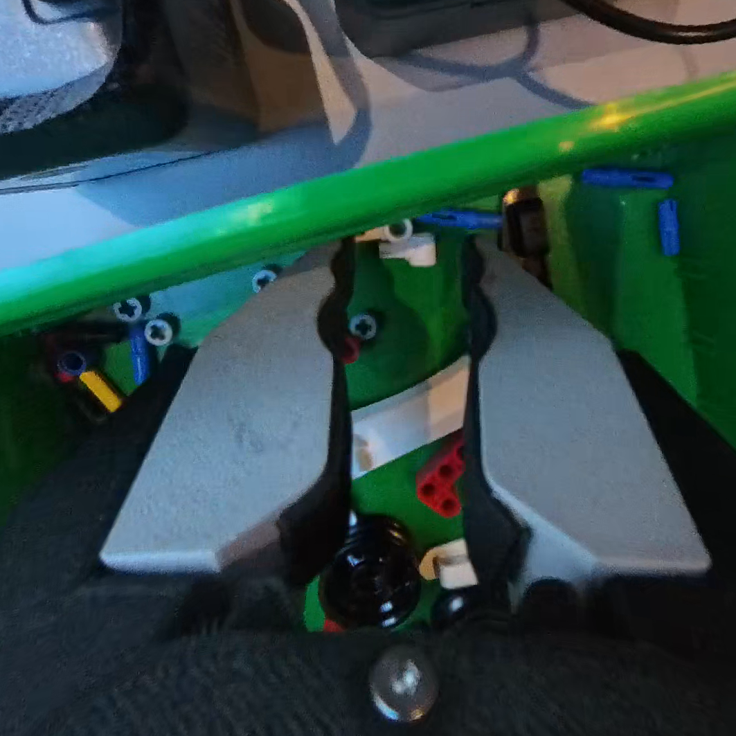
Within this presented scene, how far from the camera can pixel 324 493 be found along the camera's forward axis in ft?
0.245

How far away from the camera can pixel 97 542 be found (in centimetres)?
7.1

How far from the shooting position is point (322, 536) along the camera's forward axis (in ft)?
0.254

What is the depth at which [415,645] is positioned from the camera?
5.6 centimetres

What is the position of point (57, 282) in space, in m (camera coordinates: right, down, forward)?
(-0.030, -0.009, 0.057)

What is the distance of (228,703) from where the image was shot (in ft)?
0.177

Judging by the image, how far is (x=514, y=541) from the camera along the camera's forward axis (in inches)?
2.84

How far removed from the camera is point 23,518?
74 millimetres

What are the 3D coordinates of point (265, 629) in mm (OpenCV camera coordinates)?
(-10, 26, 62)

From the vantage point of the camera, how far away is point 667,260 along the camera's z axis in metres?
0.153

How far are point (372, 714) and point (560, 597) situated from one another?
2.3cm

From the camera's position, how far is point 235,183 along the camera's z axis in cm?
14.8

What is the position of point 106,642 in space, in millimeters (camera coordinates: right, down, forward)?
(-25, 27, 63)
